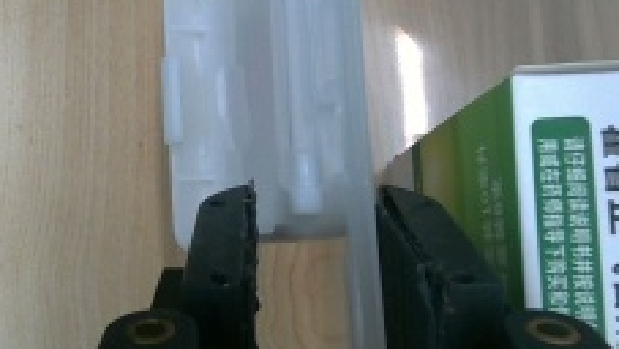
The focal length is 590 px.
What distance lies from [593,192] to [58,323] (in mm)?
153

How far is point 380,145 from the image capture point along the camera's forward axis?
18.8 centimetres

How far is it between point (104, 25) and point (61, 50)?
0.02m

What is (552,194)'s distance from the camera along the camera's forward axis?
0.298 ft

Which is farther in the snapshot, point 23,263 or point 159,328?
point 23,263

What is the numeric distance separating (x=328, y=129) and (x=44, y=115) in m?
0.13

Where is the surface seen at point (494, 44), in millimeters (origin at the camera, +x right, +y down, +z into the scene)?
(58, -41, 194)

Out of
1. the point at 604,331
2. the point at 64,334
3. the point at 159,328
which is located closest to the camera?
the point at 159,328

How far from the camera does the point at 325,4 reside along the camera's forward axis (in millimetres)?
90

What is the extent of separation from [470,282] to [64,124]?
0.15 m

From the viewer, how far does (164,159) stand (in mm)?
184

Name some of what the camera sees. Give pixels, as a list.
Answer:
- white latch (260,77)

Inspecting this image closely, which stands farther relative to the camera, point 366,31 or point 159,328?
point 366,31

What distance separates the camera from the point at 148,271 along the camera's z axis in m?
0.18

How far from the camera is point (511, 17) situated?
195mm

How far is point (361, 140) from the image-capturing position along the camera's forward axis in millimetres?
82

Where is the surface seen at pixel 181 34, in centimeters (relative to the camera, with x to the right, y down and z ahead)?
(-2.8, -3.0, 12.6)

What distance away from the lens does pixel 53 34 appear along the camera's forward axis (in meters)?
0.19
